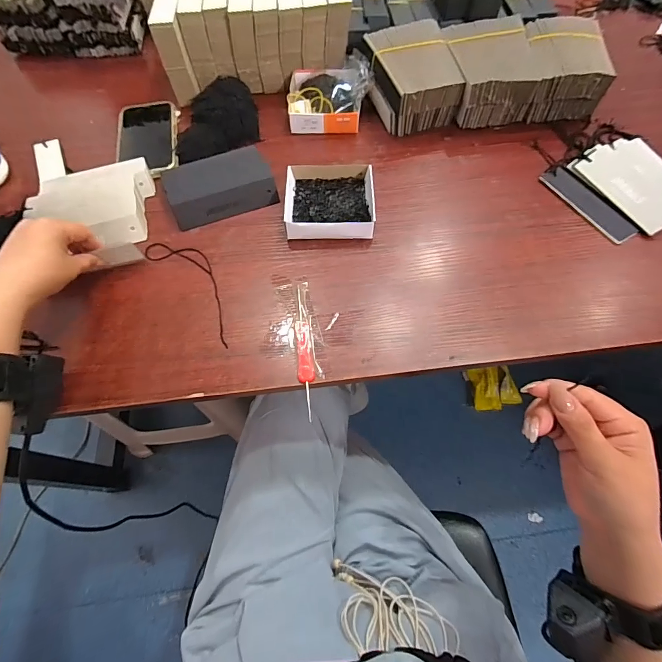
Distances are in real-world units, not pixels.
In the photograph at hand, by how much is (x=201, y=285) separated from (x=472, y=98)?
42.7cm

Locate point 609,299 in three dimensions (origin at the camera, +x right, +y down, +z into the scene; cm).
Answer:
(29.8, -3.3, 39.0)

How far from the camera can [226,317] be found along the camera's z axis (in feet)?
1.278

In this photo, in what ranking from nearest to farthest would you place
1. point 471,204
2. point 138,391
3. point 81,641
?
point 138,391 < point 471,204 < point 81,641

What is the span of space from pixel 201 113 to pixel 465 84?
1.160ft

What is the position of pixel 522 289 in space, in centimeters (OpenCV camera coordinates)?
(20.9, -4.6, 39.9)

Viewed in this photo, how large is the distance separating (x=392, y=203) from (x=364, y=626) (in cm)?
47.1

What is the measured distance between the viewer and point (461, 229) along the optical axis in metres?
0.448

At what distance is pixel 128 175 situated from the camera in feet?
1.482

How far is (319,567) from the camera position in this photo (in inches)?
15.91

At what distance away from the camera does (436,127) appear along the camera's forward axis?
0.533 meters

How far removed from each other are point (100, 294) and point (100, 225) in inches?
3.24

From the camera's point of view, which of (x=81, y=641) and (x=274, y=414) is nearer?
(x=274, y=414)

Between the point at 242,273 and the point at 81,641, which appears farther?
the point at 81,641

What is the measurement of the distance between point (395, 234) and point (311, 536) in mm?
371

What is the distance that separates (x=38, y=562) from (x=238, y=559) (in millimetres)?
927

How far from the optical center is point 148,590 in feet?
2.984

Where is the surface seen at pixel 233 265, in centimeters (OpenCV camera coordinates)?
(-11.3, -7.5, 42.3)

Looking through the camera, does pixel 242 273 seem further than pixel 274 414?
No

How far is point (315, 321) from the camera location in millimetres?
387

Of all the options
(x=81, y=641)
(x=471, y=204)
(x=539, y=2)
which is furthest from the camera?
(x=81, y=641)

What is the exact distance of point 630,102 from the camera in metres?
0.552

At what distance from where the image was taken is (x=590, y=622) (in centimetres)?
24.5
